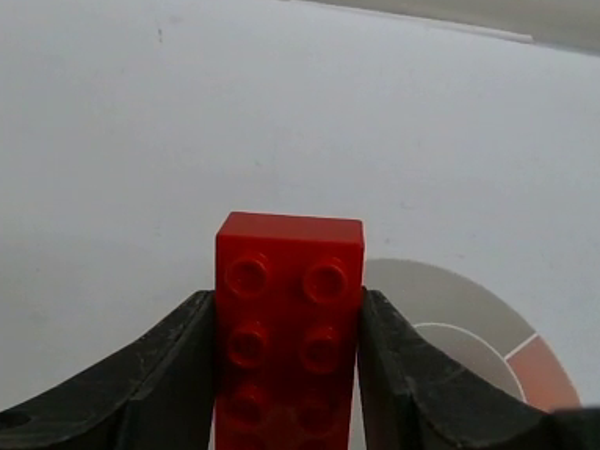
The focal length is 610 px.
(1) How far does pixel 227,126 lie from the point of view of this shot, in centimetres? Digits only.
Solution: 41.8
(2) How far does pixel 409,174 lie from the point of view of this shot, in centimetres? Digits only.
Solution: 43.2
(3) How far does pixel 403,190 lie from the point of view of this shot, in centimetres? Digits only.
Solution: 42.2
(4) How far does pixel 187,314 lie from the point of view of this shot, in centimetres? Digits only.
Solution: 12.5
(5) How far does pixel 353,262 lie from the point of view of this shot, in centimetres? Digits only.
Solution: 13.1
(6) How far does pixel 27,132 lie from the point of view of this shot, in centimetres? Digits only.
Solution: 37.9
